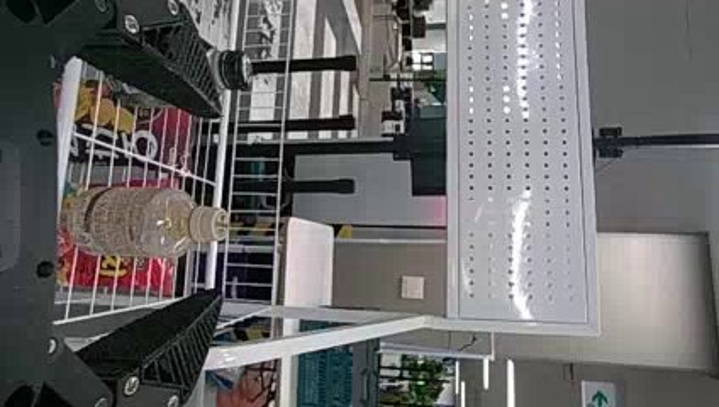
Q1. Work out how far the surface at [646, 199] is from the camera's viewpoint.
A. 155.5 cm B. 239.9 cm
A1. B

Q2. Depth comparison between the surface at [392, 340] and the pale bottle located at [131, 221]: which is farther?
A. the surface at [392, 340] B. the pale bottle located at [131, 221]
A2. A

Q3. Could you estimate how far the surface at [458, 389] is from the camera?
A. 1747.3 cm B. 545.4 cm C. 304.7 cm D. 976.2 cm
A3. C

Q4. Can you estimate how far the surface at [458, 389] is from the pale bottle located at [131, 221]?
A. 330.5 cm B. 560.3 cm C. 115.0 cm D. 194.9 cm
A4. A

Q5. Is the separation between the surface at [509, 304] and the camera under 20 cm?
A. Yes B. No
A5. B

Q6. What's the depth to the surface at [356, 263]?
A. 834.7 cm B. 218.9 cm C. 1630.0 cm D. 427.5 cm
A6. B

